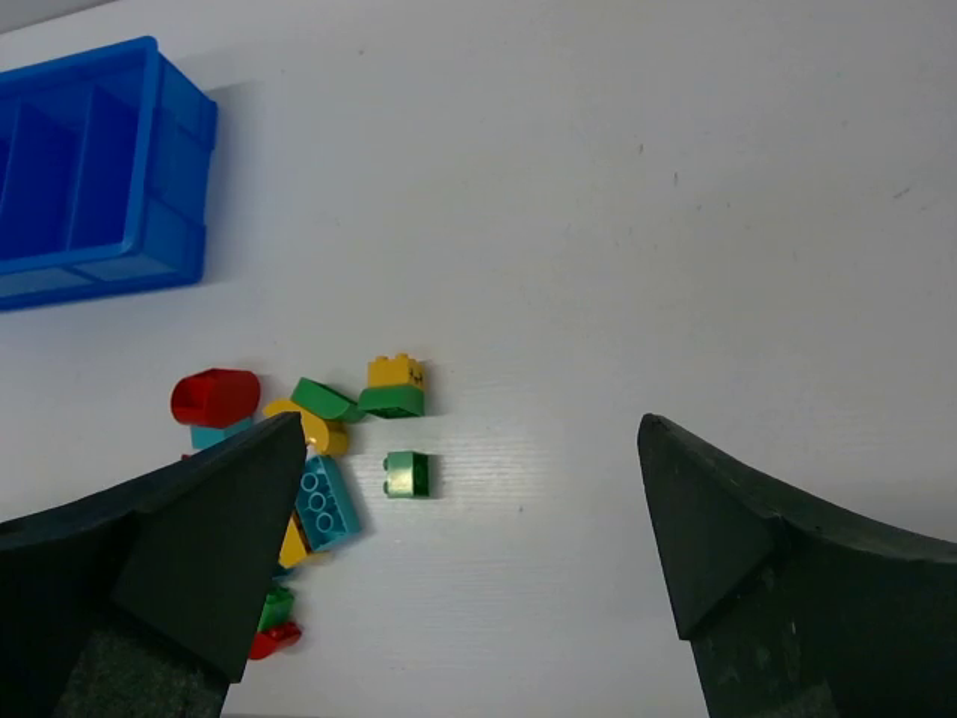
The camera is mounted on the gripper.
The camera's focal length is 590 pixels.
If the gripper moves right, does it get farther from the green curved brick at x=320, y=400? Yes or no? yes
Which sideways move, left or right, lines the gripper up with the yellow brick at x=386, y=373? left
